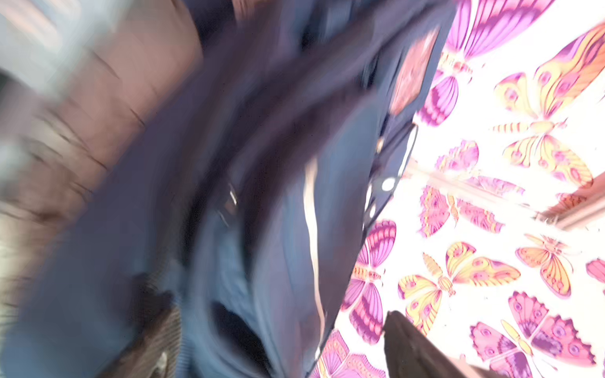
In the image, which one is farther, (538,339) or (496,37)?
(538,339)

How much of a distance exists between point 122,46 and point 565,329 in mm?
931

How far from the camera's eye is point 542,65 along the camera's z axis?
1.453 ft

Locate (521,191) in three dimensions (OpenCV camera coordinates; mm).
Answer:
(553, 3, 716)

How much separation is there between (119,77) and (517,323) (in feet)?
2.916

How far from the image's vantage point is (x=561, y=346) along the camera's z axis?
647 millimetres

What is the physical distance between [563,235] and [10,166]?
982 mm

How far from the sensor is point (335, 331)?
2.523ft

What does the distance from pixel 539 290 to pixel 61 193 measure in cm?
92.1

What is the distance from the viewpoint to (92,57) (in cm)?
8.8

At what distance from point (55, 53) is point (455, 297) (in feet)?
2.835

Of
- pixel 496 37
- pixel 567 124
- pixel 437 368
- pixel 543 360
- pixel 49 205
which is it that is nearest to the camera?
pixel 437 368

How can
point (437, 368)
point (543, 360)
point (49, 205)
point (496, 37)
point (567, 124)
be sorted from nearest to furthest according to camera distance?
1. point (437, 368)
2. point (49, 205)
3. point (496, 37)
4. point (567, 124)
5. point (543, 360)

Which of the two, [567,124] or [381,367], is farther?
[381,367]

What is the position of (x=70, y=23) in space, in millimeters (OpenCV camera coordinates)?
(-68, -45, 70)

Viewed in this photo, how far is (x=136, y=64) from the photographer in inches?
3.99

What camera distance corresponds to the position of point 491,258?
0.745 meters

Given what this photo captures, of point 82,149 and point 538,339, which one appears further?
point 538,339

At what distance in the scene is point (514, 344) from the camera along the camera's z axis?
2.195 ft

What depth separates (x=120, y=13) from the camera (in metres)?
0.089

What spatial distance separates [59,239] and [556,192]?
881mm

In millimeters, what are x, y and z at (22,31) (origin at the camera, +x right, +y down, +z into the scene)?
(-75, -39, 63)

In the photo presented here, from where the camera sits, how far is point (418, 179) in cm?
86.8
